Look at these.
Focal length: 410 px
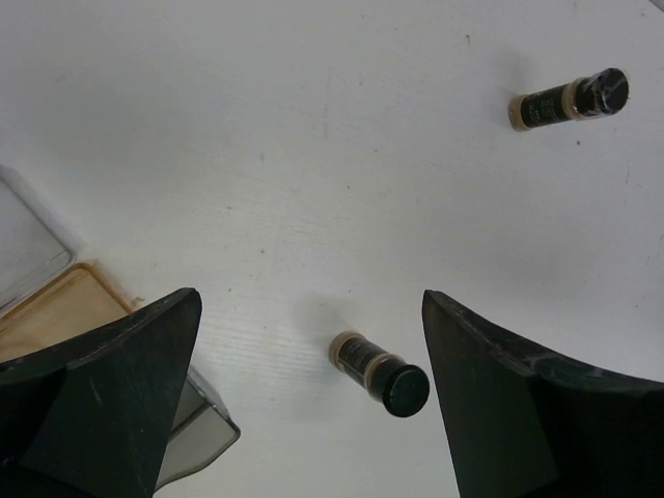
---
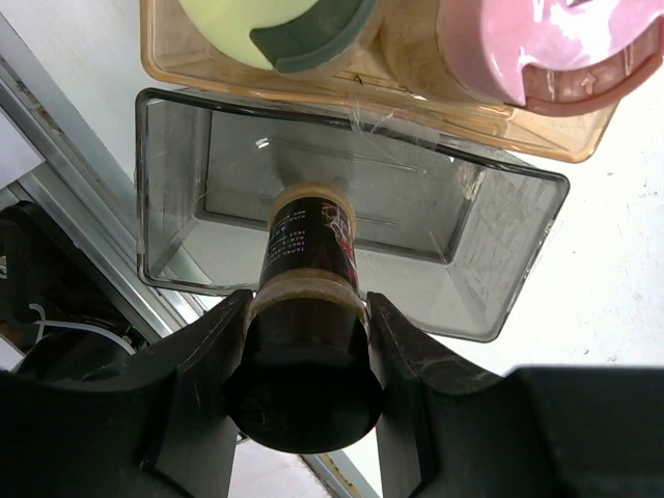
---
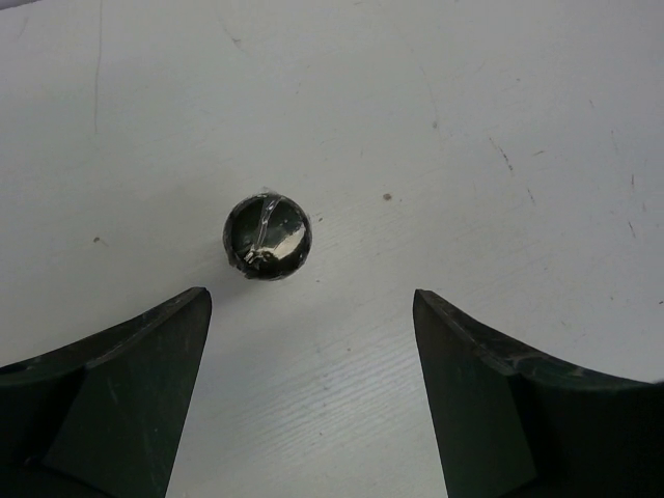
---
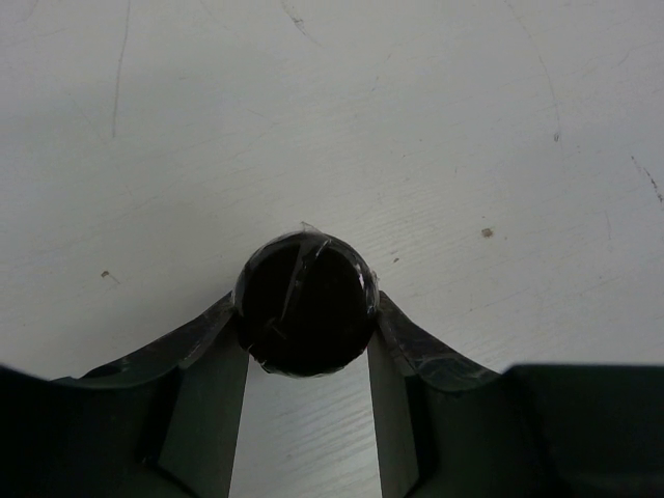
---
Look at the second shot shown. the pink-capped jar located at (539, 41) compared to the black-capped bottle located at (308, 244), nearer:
the pink-capped jar
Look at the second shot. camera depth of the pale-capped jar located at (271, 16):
8.7 centimeters
